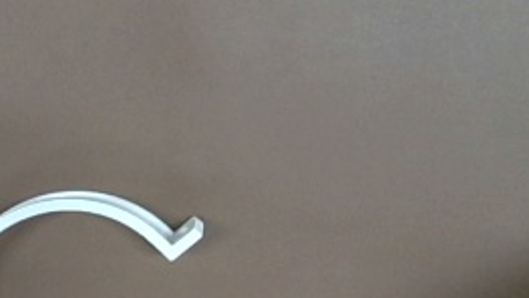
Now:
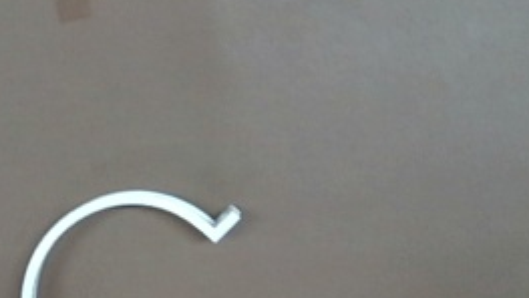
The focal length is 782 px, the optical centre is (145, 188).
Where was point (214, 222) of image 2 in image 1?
[172, 237]
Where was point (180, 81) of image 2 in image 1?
[145, 66]
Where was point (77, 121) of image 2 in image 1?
[20, 104]
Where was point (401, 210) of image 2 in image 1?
[389, 235]
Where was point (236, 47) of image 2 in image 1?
[216, 30]
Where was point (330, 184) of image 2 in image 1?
[312, 199]
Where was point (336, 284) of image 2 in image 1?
out of view
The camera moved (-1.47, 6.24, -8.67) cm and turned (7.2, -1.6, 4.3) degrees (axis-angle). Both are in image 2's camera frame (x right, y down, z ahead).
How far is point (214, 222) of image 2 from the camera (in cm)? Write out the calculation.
Same point in image 1: (172, 237)
Lens distortion: small
With the camera's turn undone = (172, 237) rotated by (-7.2, 1.6, -4.3) degrees = (202, 334)
Parallax in y = 334 - 222 = 112 px
Pixels from centre = 334 - 188 = 146 px
Depth = (focal length * move down - pixels from centre * move ahead) / parallax = (782 * 6.24 - 146 * (-8.67)) / 112 = (4879.68 - (-1265.82)) / 112 = 6145.5 / 112 = 54.9 cm
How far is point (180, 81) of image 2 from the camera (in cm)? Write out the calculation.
Same point in image 1: (145, 66)
Lens distortion: small
With the camera's turn undone = (145, 66) rotated by (-7.2, 1.6, -4.3) degrees = (161, 165)
Parallax in y = 165 - 81 = 84 px
Pixels from centre = 165 - 188 = -23 px
Depth = (focal length * move down - pixels from centre * move ahead) / parallax = (782 * 6.24 - (-23) * (-8.67)) / 84 = (4879.68 - 199.41) / 84 = 4680.27 / 84 = 55.7 cm
